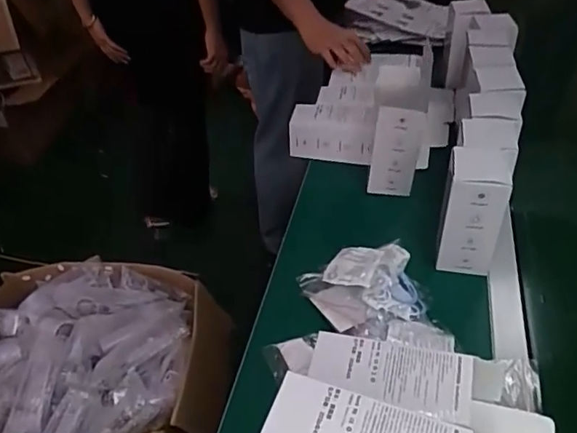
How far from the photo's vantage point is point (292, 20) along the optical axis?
110.0cm

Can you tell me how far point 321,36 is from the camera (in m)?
1.049

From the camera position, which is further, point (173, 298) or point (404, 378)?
point (173, 298)

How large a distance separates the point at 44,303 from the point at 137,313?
0.209 metres

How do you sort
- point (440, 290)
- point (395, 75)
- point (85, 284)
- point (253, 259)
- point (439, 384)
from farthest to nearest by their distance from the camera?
point (253, 259), point (85, 284), point (395, 75), point (440, 290), point (439, 384)

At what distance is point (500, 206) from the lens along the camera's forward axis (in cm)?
65.3

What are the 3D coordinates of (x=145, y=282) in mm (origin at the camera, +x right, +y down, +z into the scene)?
(-330, 152, 1227)

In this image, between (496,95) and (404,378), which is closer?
(404,378)

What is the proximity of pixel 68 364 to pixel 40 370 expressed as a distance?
5.9 cm

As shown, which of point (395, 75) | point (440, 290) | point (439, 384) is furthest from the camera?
point (395, 75)

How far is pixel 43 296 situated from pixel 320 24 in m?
0.838

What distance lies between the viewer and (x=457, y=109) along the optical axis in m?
0.982

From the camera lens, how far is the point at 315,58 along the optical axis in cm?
109.9

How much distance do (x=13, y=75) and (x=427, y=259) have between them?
1882 mm

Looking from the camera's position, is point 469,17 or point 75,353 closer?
point 469,17

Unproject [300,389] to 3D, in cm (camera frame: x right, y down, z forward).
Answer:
(1.0, 15.2, 47.0)

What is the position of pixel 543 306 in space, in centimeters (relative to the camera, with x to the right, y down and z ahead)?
(46.8, 16.4, 97.6)

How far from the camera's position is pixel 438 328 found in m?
0.676

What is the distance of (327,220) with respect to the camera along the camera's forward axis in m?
0.898

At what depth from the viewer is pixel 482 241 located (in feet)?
2.282

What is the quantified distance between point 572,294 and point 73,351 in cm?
97.9

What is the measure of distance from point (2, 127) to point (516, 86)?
1.975m

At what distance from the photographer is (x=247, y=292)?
2.054 meters
